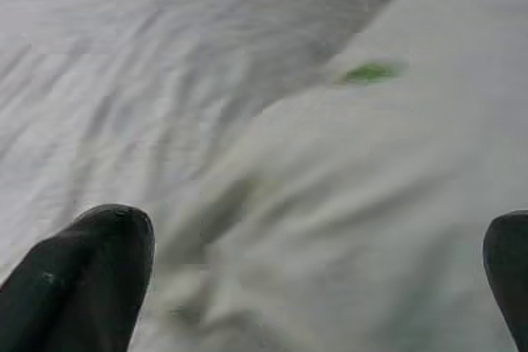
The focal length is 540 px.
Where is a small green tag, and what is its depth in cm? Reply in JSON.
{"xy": [369, 72], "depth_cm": 33.9}
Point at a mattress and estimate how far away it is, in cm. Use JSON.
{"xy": [61, 63], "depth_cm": 64.2}
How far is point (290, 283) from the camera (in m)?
0.31
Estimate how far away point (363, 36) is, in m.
0.42
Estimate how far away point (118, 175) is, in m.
0.47
